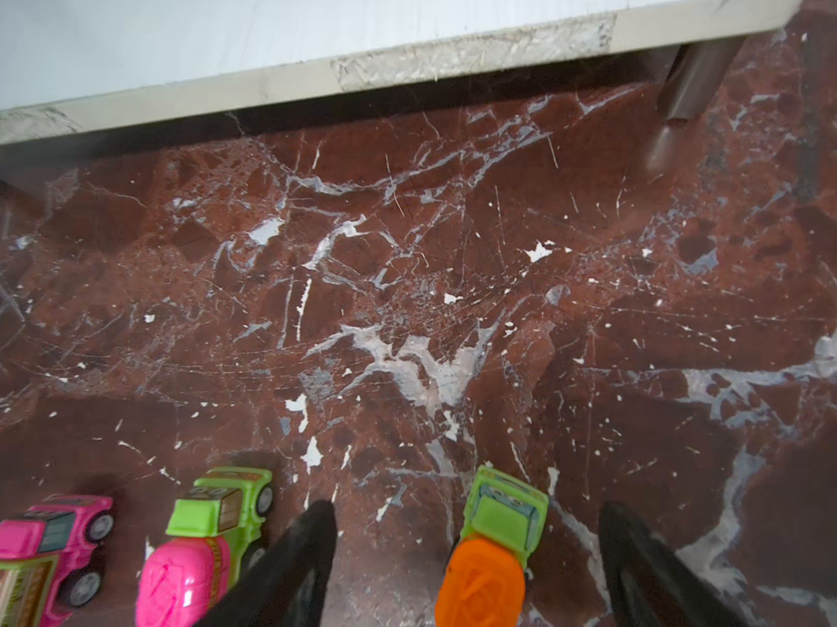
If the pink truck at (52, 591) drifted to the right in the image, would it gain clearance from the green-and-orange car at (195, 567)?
No.
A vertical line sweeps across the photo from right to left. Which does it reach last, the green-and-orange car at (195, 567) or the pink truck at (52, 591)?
The pink truck.
